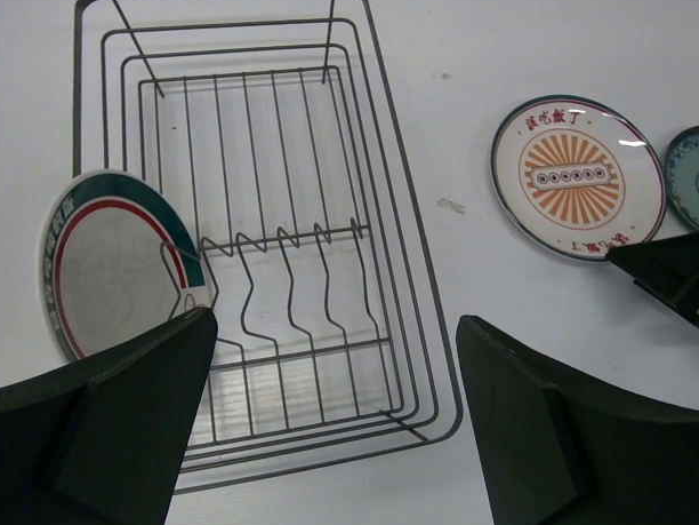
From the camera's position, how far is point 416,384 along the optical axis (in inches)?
16.30

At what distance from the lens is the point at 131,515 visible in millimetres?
97

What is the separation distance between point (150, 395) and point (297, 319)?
1.040 feet

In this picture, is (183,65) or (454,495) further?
(183,65)

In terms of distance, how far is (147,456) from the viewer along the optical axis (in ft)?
0.340

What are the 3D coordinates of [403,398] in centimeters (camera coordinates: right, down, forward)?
(5.0, 12.5, 40.9)

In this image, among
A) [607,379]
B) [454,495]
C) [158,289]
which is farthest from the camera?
[607,379]

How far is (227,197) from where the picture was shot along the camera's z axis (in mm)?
451

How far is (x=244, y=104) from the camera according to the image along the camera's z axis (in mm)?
488

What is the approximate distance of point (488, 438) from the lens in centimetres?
11.4

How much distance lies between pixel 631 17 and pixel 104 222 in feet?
2.203

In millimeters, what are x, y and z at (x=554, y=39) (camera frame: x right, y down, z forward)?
(257, -279, 560)

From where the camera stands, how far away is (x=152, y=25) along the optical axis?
50.6cm

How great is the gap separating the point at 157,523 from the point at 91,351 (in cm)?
19.8

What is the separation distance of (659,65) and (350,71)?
1.300 ft

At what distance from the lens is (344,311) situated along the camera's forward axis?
0.428 m

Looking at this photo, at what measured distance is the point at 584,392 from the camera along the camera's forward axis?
80 millimetres

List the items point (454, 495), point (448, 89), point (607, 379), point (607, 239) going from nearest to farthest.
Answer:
1. point (454, 495)
2. point (607, 379)
3. point (607, 239)
4. point (448, 89)

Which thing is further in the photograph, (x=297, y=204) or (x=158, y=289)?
(x=297, y=204)

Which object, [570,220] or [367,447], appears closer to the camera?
[367,447]

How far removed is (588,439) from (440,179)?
437 mm

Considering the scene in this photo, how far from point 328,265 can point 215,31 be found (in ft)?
1.004

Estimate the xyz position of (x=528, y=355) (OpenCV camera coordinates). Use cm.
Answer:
(4.1, 2.1, 10.3)
